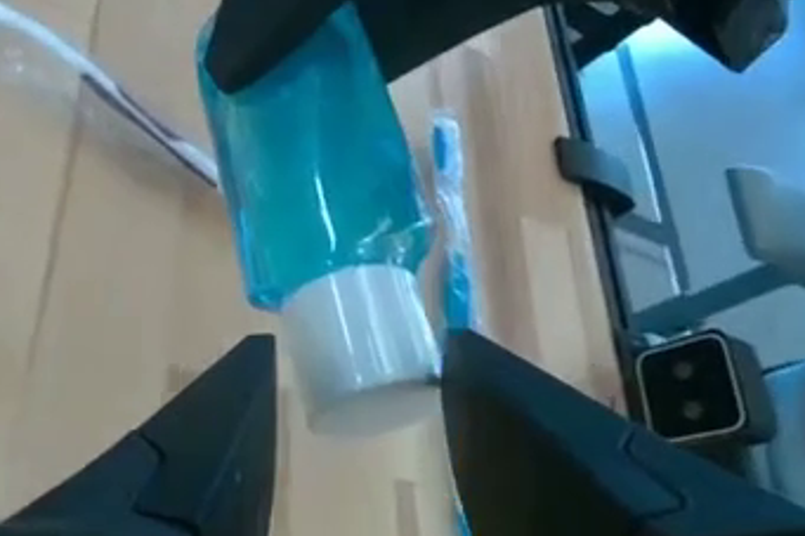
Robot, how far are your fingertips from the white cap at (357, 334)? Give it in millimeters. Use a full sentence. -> The gap between the jaw tips and the white cap at (357, 334) is about 15 mm.
